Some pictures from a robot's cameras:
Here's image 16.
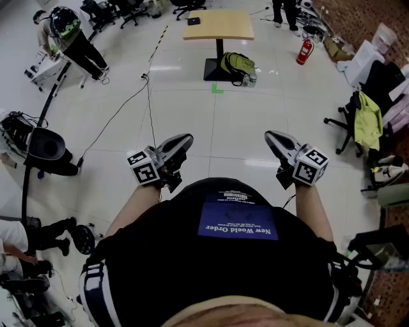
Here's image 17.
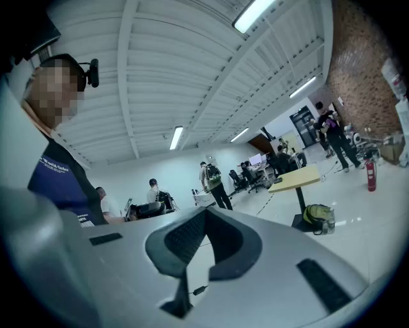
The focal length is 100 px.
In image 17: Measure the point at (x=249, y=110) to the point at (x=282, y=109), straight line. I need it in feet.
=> ~6.0 feet
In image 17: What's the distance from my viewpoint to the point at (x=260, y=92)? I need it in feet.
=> ~7.5 feet
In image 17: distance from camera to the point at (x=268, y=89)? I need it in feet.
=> ~6.9 feet
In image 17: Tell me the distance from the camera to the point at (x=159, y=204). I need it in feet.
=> ~0.8 feet
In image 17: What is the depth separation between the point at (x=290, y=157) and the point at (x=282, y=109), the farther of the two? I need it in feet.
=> ~3.1 feet
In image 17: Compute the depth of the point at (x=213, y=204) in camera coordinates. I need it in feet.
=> ~11.0 feet
